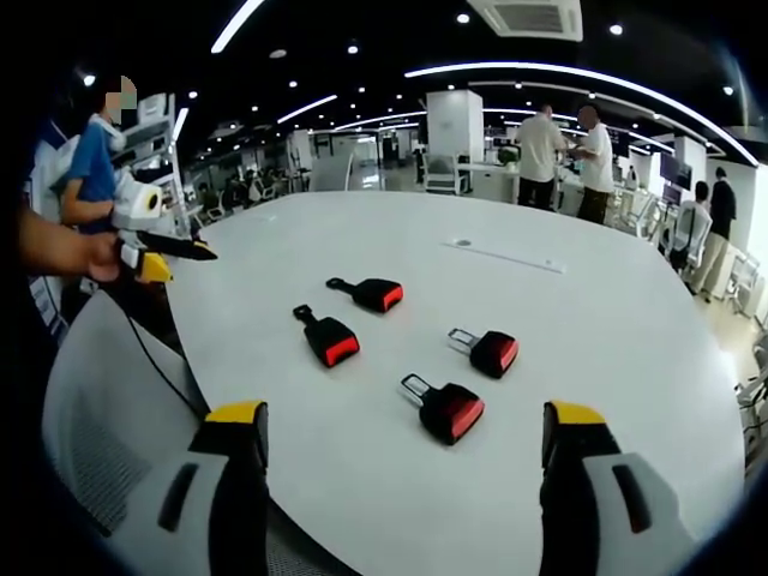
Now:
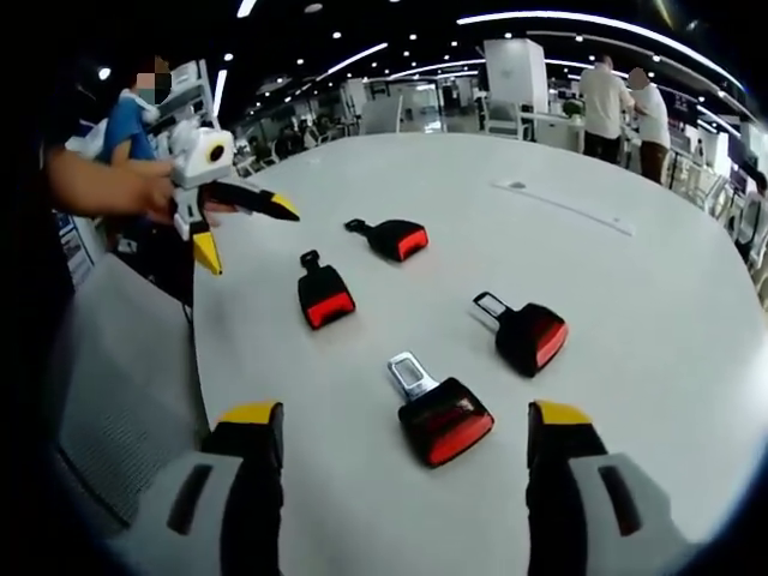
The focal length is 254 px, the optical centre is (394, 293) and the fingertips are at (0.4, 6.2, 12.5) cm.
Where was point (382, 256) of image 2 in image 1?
[367, 308]
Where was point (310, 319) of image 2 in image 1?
[325, 360]
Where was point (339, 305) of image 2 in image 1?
[347, 347]
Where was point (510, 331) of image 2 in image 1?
[479, 352]
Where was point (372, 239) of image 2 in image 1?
[356, 295]
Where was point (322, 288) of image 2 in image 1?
[330, 335]
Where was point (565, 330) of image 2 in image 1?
[516, 345]
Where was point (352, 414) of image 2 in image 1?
[379, 422]
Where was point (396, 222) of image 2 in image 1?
[375, 281]
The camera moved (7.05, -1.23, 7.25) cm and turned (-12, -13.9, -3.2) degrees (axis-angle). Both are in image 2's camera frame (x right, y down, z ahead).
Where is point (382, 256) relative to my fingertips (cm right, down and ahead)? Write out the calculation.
In image 1: (367, 308)
Lens distortion: small
Without the rotation = (367, 308) rotated by (12, 13.9, 3.2) degrees = (430, 254)
Disparity in x = 430 - 382 = 48 px
Pixels from centre = 430 - 394 = 36 px
Depth = (focal length · move right - pixels from centre · move ahead) / disparity = (254 · 7.05 - 36 · 7.25) / 48 = (1790.7 - 261) / 48 = 1529.7 / 48 = 31.9 cm
Right of the camera = (x - centre x) · depth / focal length = (382 - 394) · 31.9 / 254 = -1.5 cm
Down from the camera = (y - centre y) · depth / focal length = (256 - 293) · 31.9 / 254 = -4.6 cm
Offset = (right, down, depth) - fingertips = (-1.5, -4.6, 31.9) - (0.4, 6.2, 12.5) = (-1.9, -10.8, 19.4) cm
Between the fingers? no
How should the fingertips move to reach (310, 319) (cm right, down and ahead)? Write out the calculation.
In image 1: (325, 360)
Lens distortion: small
Without the rotation = (325, 360) rotated by (12, 13.9, 3.2) degrees = (388, 302)
Disparity in x = 388 - 310 = 78 px
Pixels from centre = 388 - 394 = -6 px
Depth = (focal length · move right - pixels from centre · move ahead) / disparity = (254 · 7.05 - (-6) · 7.25) / 78 = (1790.7 - (-43.5)) / 78 = 1834.2 / 78 = 23.5 cm
Right of the camera ≈ -8.2 cm
Down from the camera ≈ 2.6 cm
Offset = (right, down, depth) - fingertips = (-8.2, 2.6, 23.5) - (0.4, 6.2, 12.5) = (-8.6, -3.6, 11.0) cm
Between the fingers? no
